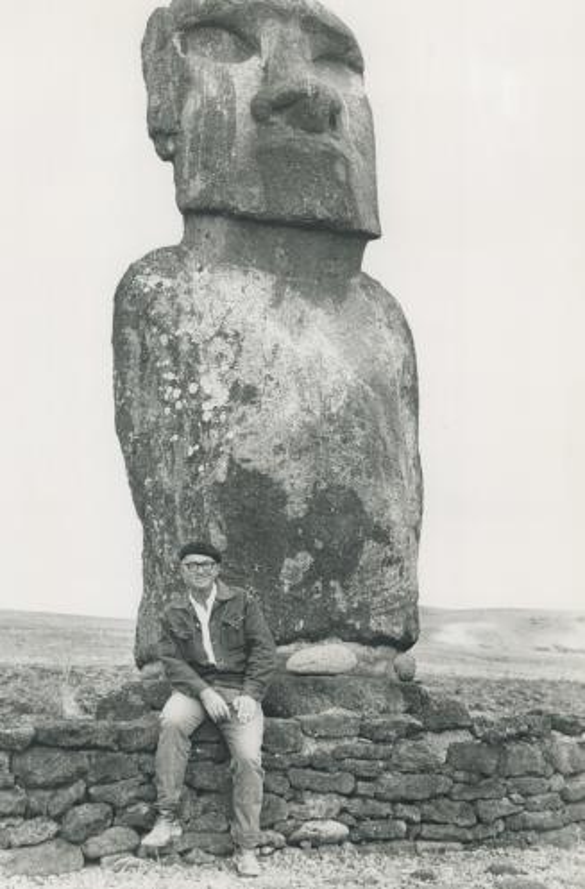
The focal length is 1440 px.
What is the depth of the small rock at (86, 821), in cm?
815.6
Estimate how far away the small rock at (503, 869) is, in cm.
845.3
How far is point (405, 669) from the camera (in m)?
9.867
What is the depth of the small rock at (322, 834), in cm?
857.0
